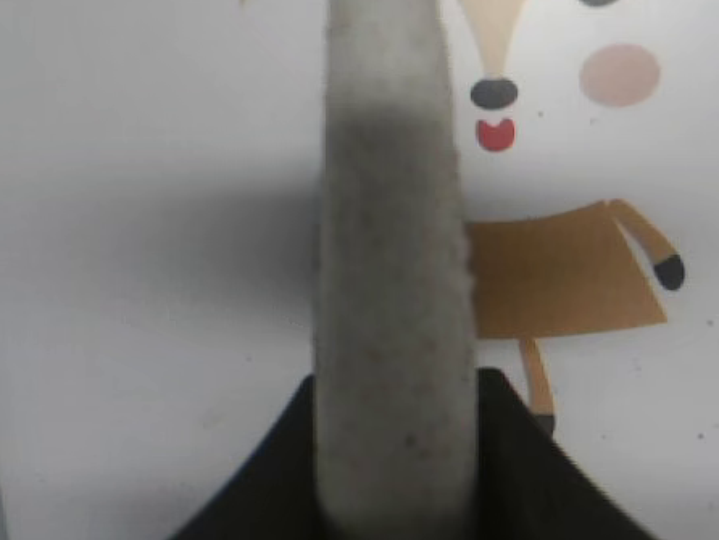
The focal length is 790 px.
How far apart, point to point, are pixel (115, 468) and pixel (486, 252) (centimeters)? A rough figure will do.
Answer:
Approx. 9 centimeters
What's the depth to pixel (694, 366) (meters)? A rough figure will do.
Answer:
Approx. 0.15 meters
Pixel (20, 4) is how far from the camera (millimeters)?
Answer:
Approx. 150 millimeters
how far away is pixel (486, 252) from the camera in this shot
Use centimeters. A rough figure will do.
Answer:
Approx. 15 centimeters
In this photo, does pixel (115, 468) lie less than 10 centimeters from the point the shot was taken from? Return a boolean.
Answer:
False
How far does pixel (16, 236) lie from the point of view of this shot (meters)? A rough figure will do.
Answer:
Approx. 0.16 meters
